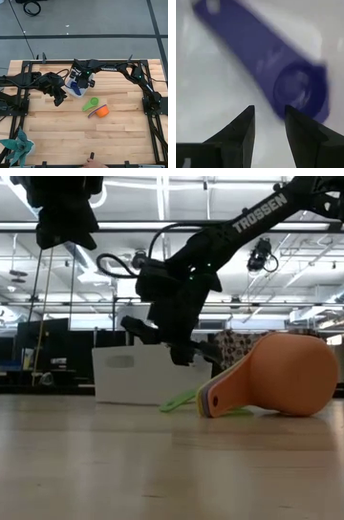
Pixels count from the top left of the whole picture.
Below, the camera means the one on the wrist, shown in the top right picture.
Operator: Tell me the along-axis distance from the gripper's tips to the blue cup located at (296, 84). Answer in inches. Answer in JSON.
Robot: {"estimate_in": 1.7}
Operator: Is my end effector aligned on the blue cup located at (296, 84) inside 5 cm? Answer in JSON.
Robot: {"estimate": true}
